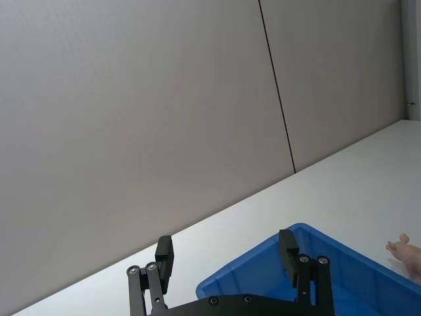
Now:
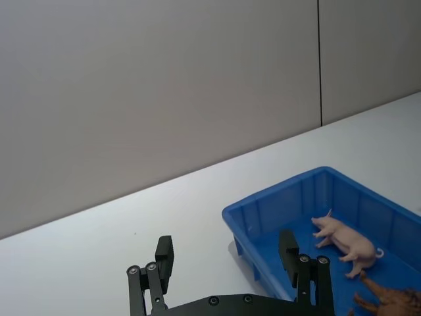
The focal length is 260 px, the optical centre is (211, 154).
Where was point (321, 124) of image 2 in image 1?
[295, 171]
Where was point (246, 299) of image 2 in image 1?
on the gripper
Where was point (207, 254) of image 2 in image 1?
out of view
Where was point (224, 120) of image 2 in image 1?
[197, 178]
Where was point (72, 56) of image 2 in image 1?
[32, 133]
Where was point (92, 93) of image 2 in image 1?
[55, 167]
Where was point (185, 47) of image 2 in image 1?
[150, 112]
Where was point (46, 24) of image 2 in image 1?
[4, 104]
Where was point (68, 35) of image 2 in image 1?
[28, 113]
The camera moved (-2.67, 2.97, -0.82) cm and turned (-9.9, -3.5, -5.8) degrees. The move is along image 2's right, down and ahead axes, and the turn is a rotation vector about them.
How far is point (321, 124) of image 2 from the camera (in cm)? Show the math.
Match in image 1: (295, 171)
Lens distortion: small
Without the rotation = (295, 171) rotated by (9.9, 3.5, 5.8) degrees = (313, 135)
Disparity in y = 135 - 124 = 11 px
Pixels from centre = 135 - 154 = -19 px
Depth = (focal length × move down - pixels from centre × move ahead) / disparity = (260 × 2.97 - (-19) × (-0.82)) / 11 = (772.2 - 15.58) / 11 = 756.62 / 11 = 68.8 cm
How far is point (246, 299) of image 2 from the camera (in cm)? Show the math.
Match in image 1: it moves with the camera, so can't triangulate
Estimated depth ≈ 12.5 cm
